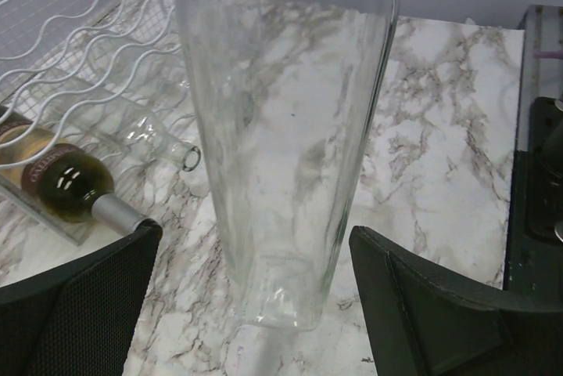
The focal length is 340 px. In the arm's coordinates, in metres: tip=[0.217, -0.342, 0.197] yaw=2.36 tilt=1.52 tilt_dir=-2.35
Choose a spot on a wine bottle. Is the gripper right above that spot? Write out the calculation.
Wine bottle: at (66, 179)
Spot straight below the gripper: (282, 339)
Offset right in the picture ≈ -0.201 m
Offset up in the picture ≈ 0.136 m
Picture right, in the arm's axes = (cos(yaw), sin(yaw)) = (cos(2.36), sin(2.36)) = (-0.710, 0.704)
Picture up, in the arm's axes = (-sin(yaw), cos(yaw)) = (-0.704, -0.710)
Move = offset right × picture right + offset up × picture up = -0.201 × (-0.710, 0.704) + 0.136 × (-0.704, -0.710) = (0.047, -0.238) m
Target = tip + move = (0.217, -0.342) + (0.047, -0.238) = (0.264, -0.580) m
Distance to move = √(0.047² + (-0.238)²) = 0.243 m
Lined up (within 0.02 m)? 0.243 ≥ 0.02, so no
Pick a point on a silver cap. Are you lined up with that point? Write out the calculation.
Silver cap: at (112, 211)
Spot straight below the gripper: (282, 339)
Offset right in the picture ≈ -0.150 m
Offset up in the picture ≈ 0.103 m
Picture right, in the arm's axes = (cos(yaw), sin(yaw)) = (cos(2.36), sin(2.36)) = (-0.710, 0.704)
Picture up, in the arm's axes = (-sin(yaw), cos(yaw)) = (-0.704, -0.710)
Move = offset right × picture right + offset up × picture up = -0.150 × (-0.710, 0.704) + 0.103 × (-0.704, -0.710) = (0.034, -0.179) m
Target = tip + move = (0.217, -0.342) + (0.034, -0.179) = (0.251, -0.521) m
Distance to move = √(0.034² + (-0.179)²) = 0.182 m
Lined up (within 0.02 m)? 0.182 ≥ 0.02, so no
